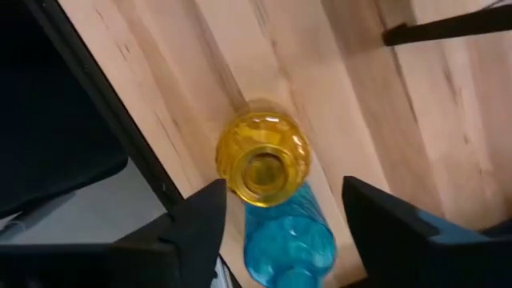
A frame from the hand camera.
In 3D, how far are the fingertips from the teal vase at [290, 235]? (in centimetres) Answer in JSON. Answer: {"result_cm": 5.9}
In 3D, how far are the fingertips from the yellow vase at [262, 163]? (in centimetres) Answer in JSON. Answer: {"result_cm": 3.3}
